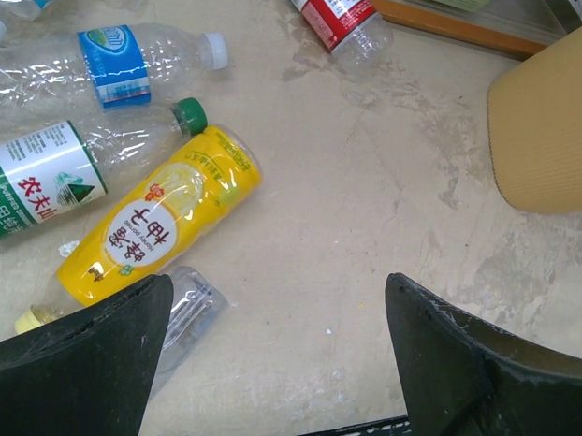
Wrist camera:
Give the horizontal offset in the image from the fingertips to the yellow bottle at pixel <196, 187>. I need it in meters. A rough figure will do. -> left: 0.07 m
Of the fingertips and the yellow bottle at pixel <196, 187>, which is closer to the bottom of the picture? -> the fingertips
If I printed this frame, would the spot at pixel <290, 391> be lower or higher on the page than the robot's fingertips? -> lower
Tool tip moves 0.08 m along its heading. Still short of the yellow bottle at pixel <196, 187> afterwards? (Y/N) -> Y
